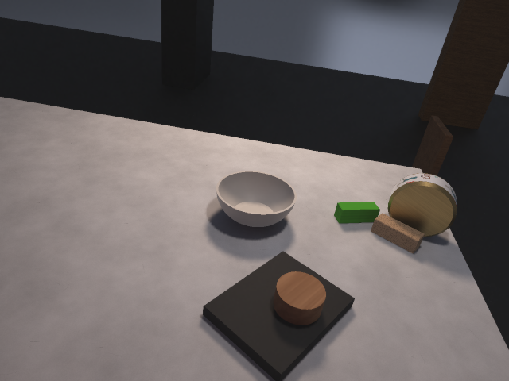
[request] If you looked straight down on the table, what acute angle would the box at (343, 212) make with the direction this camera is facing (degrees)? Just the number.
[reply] 74
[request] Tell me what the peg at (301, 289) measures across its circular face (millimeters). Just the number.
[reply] 49
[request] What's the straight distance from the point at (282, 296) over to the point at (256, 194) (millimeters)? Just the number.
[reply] 217
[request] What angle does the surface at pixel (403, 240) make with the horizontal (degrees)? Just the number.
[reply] 90
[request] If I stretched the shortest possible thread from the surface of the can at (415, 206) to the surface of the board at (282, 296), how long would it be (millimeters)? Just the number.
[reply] 167
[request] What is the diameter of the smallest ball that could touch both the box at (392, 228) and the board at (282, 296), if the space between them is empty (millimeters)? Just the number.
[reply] 141
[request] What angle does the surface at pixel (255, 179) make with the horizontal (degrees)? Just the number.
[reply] 72
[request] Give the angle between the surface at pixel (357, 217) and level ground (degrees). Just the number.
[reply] 90
